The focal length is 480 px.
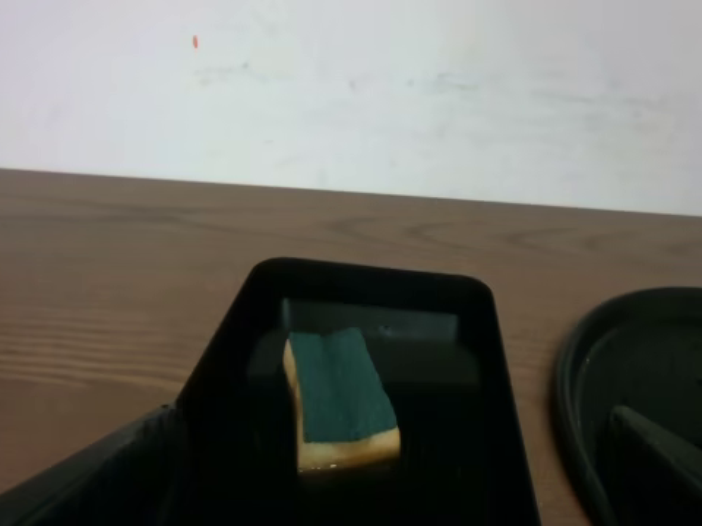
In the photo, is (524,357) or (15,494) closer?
(15,494)

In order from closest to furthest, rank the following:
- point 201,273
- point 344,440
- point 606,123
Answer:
point 344,440, point 201,273, point 606,123

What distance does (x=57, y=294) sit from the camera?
0.41m

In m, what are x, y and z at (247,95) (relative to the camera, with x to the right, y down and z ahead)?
(-0.116, -0.190, 0.555)

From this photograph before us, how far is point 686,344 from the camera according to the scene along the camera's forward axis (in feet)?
1.20

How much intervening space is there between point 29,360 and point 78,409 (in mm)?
68

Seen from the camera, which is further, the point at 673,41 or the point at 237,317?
the point at 673,41

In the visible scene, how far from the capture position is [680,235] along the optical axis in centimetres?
55.5

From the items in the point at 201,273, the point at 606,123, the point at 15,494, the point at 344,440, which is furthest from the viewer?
the point at 606,123

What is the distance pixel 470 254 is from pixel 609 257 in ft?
0.53

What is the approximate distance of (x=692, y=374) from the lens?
1.099 feet

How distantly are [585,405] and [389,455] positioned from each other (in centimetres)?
14.1

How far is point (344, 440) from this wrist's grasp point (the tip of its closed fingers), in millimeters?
189

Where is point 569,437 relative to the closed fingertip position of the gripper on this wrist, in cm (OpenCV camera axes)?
(12.7, 7.3, 18.5)

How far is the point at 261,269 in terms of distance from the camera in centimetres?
37.4

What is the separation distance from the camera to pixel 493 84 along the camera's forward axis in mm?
517

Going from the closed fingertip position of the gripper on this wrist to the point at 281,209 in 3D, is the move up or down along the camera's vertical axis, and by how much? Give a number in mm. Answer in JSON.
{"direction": "up", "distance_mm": 97}

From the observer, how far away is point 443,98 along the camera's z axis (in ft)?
1.73

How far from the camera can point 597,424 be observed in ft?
0.96

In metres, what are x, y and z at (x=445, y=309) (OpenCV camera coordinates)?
(0.077, 0.038, 0.382)

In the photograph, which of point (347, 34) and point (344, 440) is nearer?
point (344, 440)

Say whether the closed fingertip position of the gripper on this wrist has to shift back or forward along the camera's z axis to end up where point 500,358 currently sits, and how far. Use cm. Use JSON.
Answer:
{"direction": "forward", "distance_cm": 20.6}

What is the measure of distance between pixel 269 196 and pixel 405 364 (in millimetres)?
324

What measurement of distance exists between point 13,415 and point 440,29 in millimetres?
490

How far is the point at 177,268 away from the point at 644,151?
55.0 cm

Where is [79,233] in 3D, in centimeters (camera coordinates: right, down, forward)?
(-27.1, -3.0, 50.3)

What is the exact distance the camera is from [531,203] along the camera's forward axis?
1.949 ft
